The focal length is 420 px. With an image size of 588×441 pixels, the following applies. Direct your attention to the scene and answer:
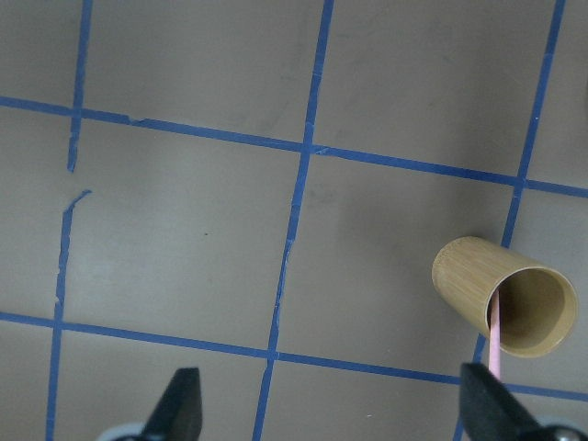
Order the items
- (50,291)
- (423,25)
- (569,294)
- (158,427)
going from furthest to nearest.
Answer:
(50,291) > (423,25) > (569,294) > (158,427)

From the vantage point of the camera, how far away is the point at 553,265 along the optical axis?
48.3 cm

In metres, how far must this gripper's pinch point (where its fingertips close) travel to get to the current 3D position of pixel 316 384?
0.367

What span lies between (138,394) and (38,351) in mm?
125

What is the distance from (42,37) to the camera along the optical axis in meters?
0.437

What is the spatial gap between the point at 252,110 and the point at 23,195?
266 millimetres

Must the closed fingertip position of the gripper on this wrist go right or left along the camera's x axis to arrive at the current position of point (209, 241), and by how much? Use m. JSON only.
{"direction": "left", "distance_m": 0.111}

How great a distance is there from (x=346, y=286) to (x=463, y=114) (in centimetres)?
22.6

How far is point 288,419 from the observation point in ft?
1.660

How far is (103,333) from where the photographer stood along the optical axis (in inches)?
19.15

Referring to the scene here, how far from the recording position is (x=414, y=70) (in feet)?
1.468

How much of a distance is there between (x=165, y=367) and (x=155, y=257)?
132 millimetres

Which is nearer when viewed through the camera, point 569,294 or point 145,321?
point 569,294

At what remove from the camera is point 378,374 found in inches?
19.65

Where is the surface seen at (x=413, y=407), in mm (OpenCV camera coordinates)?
(137, 227, 506)

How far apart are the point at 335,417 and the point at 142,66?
452mm

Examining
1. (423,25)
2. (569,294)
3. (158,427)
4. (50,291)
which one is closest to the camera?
(158,427)

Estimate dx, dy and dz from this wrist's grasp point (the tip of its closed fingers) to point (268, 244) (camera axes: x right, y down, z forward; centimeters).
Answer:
(-4.5, -3.0, 31.4)

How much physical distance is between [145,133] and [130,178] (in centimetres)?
5.1

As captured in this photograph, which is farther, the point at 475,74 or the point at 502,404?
the point at 475,74

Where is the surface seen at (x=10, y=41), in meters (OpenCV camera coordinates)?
(-0.300, -0.183, 0.437)

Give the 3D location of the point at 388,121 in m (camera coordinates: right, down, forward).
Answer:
(0.095, -0.103, 0.455)

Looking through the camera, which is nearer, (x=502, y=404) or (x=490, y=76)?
(x=502, y=404)

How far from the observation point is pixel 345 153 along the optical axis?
0.460m

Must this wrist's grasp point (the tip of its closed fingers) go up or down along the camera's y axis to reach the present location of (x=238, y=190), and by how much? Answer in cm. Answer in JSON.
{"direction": "up", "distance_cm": 9.0}

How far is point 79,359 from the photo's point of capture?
490 millimetres

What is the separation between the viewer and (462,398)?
0.144 meters
